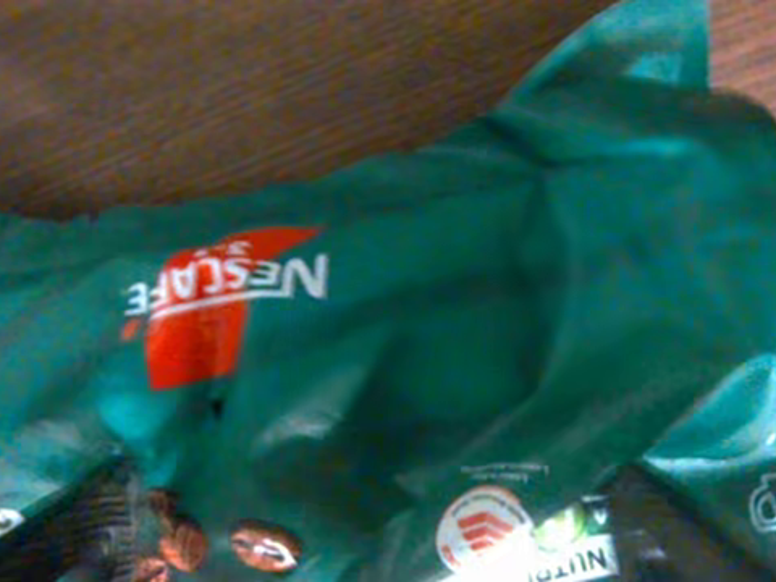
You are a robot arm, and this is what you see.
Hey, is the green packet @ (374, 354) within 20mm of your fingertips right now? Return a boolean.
False
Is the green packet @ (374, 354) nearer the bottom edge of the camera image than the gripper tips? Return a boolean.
False
